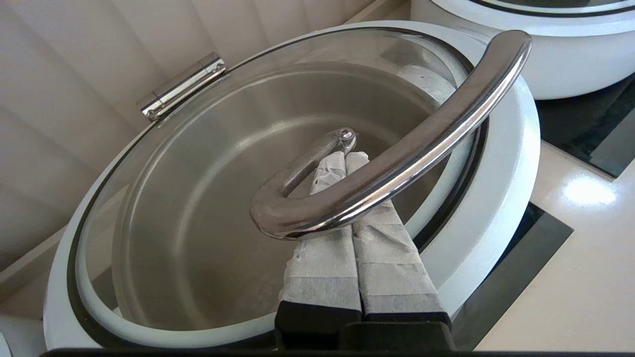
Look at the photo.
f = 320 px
In three-dimensional space, how far apart are the point at (196, 37) and the point at (313, 97)? Tell me briefly.

About 18.0 cm, straight-line.

What's the camera's distance to the point at (313, 97)? Answer in a sentence.

I'd estimate 37.2 cm.

depth of the point at (117, 42)
Tell me briefly.

About 36.4 cm from the camera.

